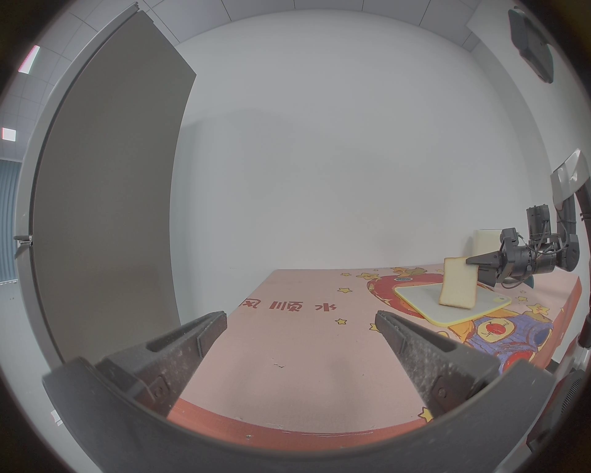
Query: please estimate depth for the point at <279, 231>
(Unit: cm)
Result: 61.7cm
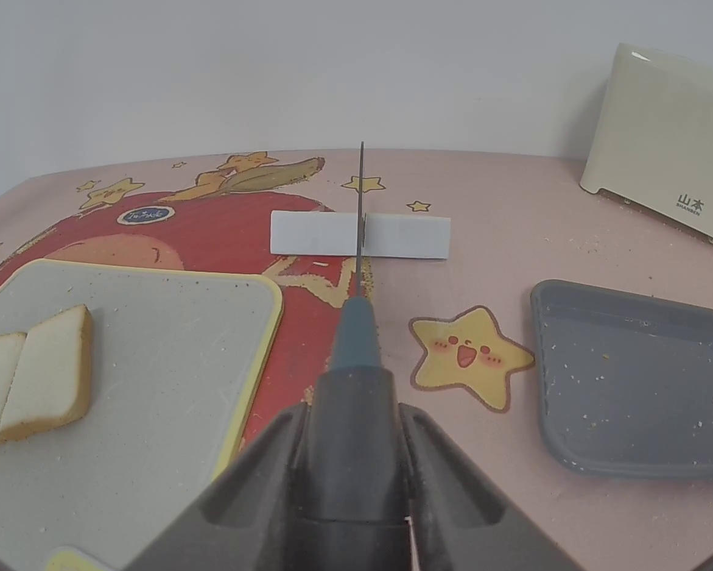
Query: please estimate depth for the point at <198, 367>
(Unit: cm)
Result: 13.5cm
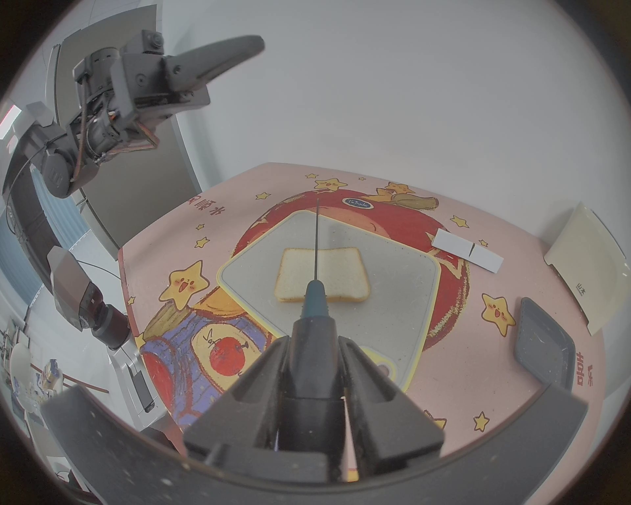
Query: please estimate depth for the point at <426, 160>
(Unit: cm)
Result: 31.4cm
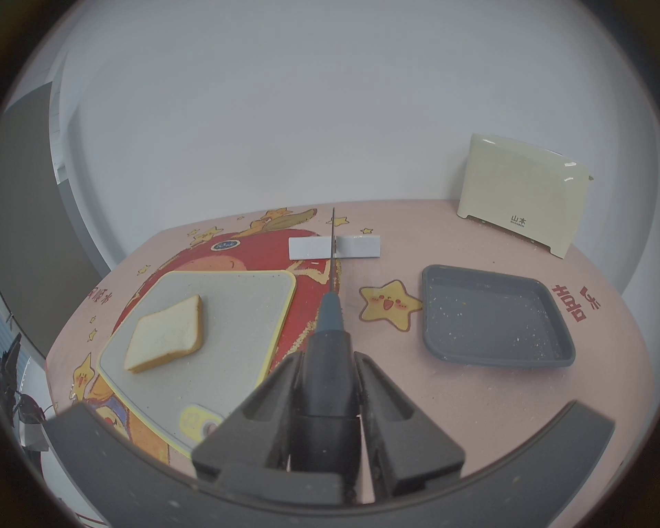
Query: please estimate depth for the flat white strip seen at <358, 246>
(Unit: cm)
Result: 20.7cm
